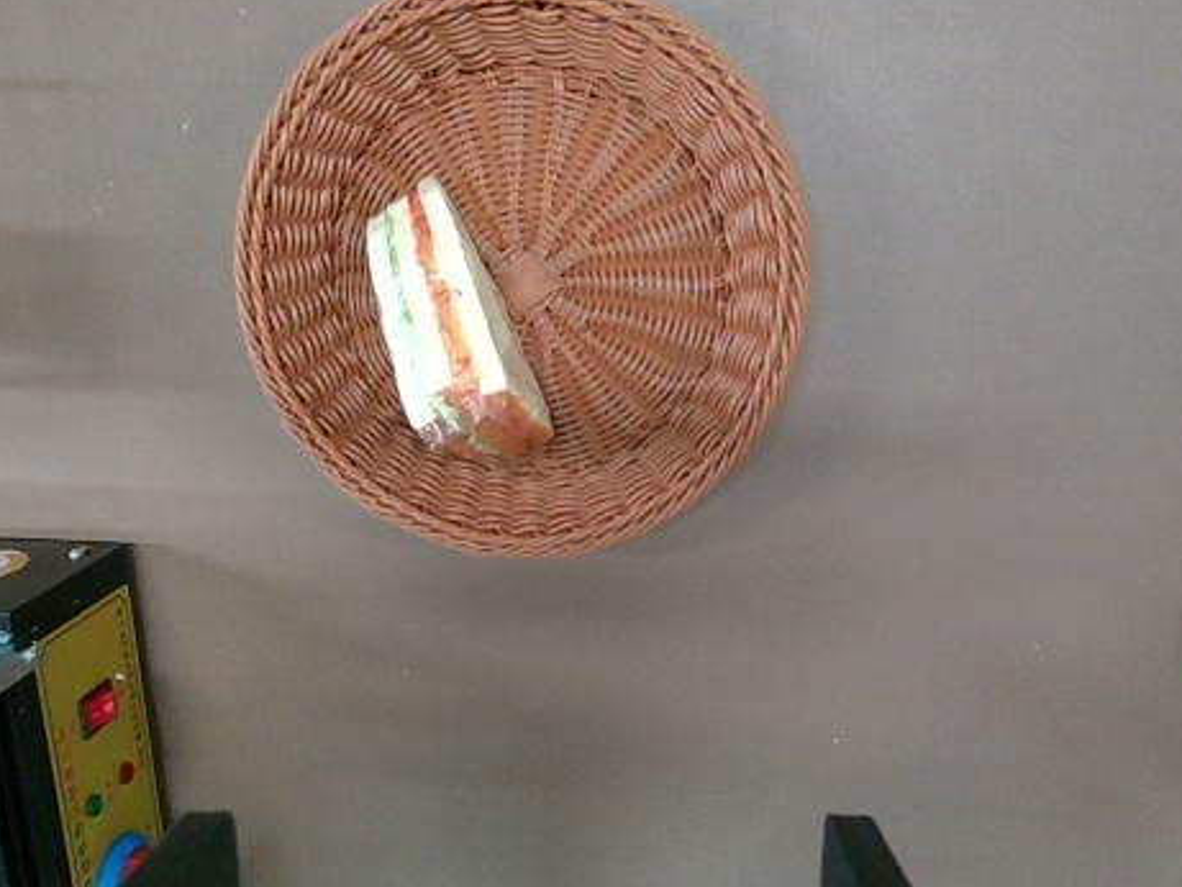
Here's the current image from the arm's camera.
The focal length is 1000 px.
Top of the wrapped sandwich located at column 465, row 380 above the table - 13.0 centimetres.
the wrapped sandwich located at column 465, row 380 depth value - 45.3 centimetres.
